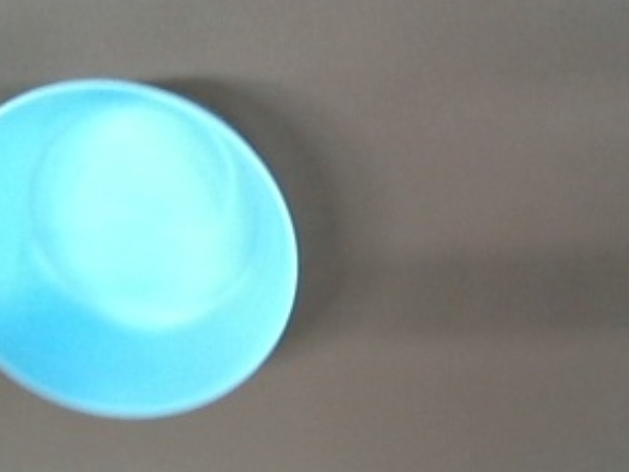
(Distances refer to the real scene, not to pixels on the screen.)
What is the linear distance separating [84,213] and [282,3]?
108 millimetres

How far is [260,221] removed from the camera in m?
0.316

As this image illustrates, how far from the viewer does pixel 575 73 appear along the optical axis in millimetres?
298

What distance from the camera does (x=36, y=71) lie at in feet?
0.997

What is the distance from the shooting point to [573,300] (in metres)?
0.331

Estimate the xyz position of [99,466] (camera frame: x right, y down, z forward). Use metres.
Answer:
(-0.093, 0.100, 0.366)

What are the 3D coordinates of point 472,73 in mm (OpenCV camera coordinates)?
(56, -57, 299)

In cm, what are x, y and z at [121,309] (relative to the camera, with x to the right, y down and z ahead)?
(-7.6, 2.9, 33.6)

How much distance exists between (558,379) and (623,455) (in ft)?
0.167

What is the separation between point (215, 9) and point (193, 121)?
0.040 meters

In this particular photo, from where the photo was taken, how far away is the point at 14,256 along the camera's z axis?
0.315m

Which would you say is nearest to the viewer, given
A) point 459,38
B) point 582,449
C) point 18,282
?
point 459,38

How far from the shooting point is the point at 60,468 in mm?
367

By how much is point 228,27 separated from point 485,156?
0.337 ft

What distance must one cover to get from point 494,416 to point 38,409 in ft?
0.630

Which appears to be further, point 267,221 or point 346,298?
point 346,298

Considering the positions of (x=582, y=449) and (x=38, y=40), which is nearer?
(x=38, y=40)

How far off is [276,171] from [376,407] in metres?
0.110

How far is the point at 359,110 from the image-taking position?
0.305m

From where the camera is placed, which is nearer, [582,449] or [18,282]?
[18,282]

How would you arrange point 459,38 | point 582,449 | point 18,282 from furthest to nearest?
1. point 582,449
2. point 18,282
3. point 459,38

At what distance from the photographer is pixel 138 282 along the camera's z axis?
332 mm

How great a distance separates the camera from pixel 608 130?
1.000 feet
